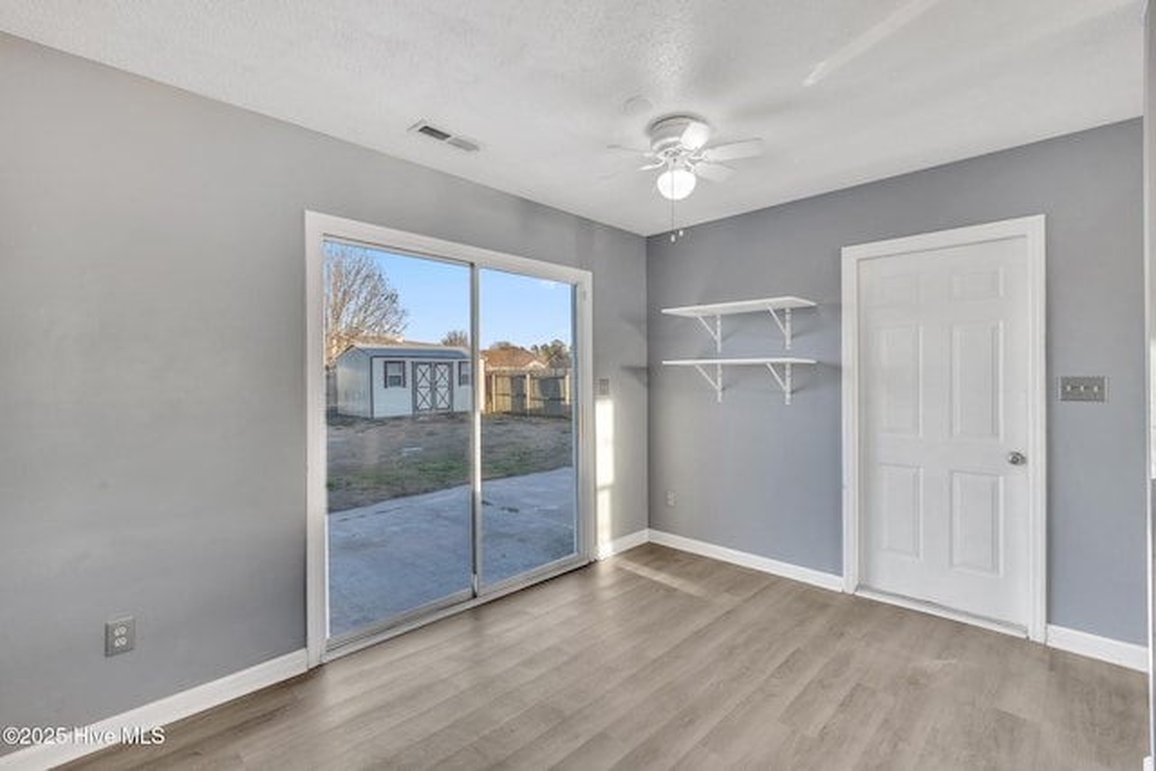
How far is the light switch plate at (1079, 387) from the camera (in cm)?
264.8
